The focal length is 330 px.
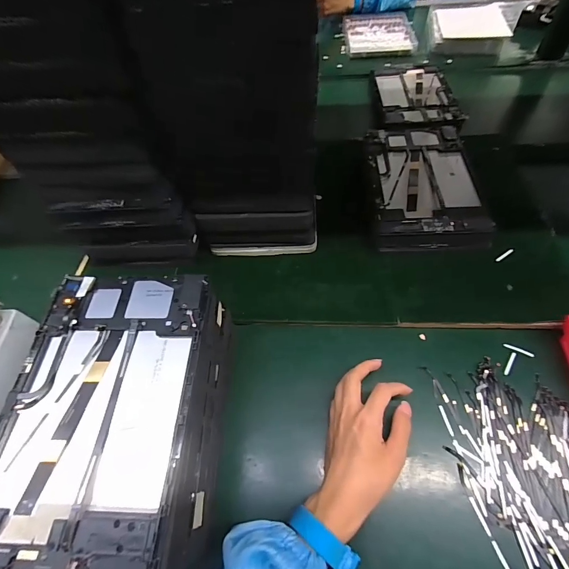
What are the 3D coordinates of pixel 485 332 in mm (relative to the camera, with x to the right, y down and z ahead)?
(245, 58, 399)

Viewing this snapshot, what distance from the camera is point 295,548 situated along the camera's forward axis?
25.9cm

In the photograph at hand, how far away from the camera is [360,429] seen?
0.988 ft

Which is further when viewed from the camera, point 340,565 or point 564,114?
point 564,114

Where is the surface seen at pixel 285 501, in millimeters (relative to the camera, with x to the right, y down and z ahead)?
(1, 242, 364)

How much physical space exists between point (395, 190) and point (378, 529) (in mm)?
424

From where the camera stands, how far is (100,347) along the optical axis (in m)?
0.297

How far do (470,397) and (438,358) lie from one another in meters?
0.052

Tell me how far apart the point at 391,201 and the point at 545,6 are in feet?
3.007

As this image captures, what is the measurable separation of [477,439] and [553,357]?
14.3 centimetres

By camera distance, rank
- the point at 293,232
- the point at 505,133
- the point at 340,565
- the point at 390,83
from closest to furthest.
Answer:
1. the point at 340,565
2. the point at 293,232
3. the point at 390,83
4. the point at 505,133

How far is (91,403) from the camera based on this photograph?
0.890 ft

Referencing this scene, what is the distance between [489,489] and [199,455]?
281 millimetres

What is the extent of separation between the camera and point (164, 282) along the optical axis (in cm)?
32.9

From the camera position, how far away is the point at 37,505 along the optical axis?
0.235m

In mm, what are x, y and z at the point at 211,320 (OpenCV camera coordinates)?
(-74, 37, 341)

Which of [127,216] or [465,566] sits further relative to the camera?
[127,216]

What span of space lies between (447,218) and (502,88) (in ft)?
2.210

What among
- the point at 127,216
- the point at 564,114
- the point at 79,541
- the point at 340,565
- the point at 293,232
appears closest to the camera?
the point at 79,541

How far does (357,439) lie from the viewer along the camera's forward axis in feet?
0.983

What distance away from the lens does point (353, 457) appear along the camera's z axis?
296 millimetres

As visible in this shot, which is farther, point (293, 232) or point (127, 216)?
point (293, 232)

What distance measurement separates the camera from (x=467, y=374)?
1.241 ft
